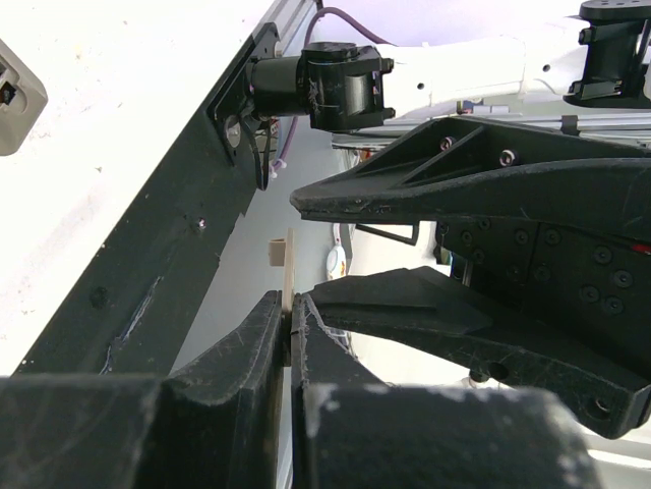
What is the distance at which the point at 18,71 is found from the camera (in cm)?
20.6

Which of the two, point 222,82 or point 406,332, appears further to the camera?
point 222,82

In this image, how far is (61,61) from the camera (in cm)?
25.4

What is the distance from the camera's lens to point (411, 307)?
172 millimetres

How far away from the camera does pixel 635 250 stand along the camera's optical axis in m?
0.141

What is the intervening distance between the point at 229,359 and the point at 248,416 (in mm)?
25

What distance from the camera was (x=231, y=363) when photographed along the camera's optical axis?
0.083 meters

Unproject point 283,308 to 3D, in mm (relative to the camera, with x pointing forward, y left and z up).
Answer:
(131, 13, -19)

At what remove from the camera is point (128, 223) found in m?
0.317

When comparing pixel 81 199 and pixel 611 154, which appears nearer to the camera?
pixel 611 154

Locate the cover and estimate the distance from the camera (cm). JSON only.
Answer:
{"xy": [290, 267], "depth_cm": 14.8}

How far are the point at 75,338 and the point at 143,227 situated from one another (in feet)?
0.317

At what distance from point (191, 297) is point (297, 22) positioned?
43.9cm

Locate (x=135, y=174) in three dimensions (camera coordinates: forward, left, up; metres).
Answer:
(0.321, 0.141, 0.052)

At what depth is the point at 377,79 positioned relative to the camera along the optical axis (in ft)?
1.397

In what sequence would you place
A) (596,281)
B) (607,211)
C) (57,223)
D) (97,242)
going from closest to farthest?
(607,211) → (596,281) → (57,223) → (97,242)

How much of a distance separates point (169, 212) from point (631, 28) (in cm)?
43.6

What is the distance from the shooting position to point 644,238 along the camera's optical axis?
0.127 m
